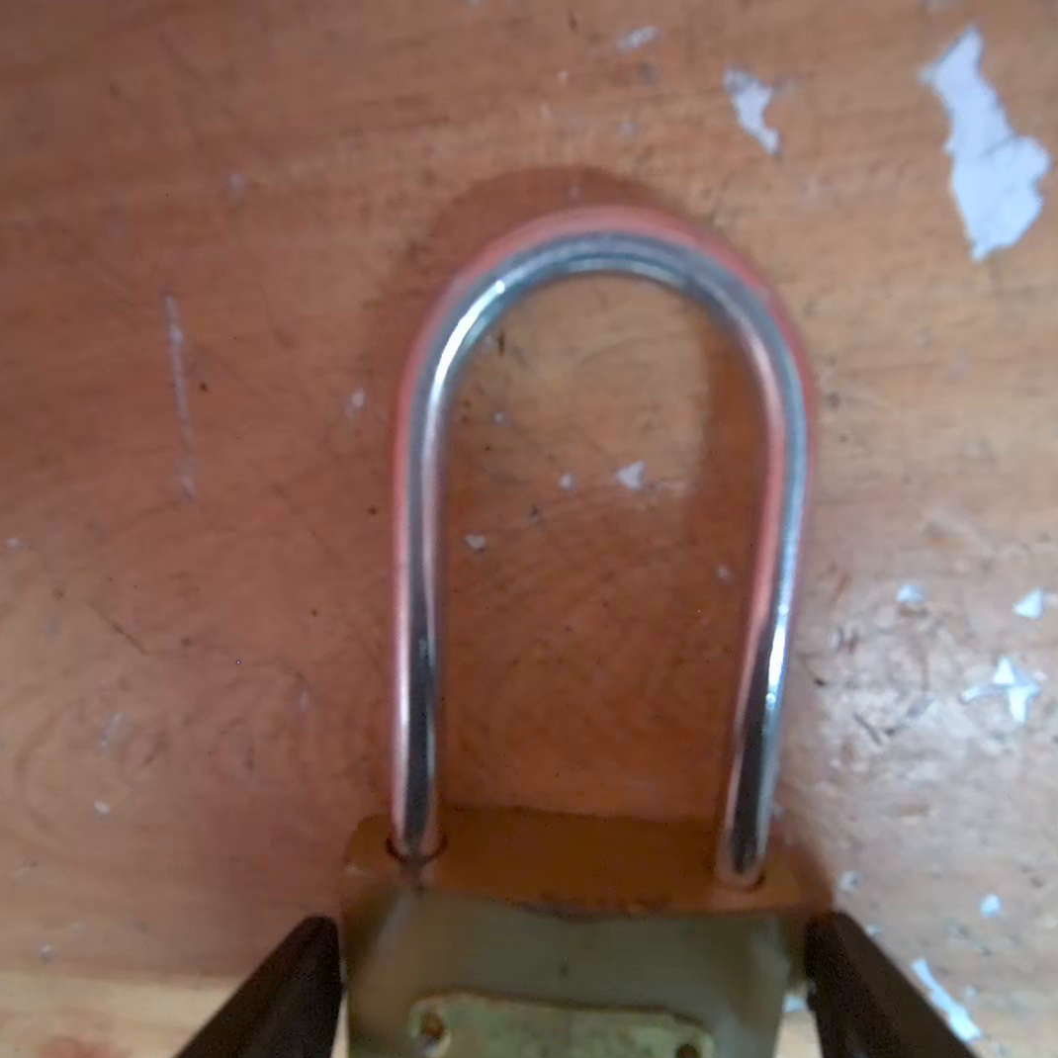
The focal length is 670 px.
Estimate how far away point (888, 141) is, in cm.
7.0
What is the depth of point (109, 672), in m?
0.09
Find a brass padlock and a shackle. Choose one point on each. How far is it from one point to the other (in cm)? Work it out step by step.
Brass padlock: pixel (575, 957), depth ≈ 7.9 cm
Shackle: pixel (595, 240), depth ≈ 7.1 cm
Gap across the image ≈ 7.6 cm
Depth gap = 7.9 − 7.1 = 0.8 cm
Total distance = √(gap across the image² + depth gap²) = √(7.6² + 0.8²) = 7.6 cm
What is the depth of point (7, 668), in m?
0.09
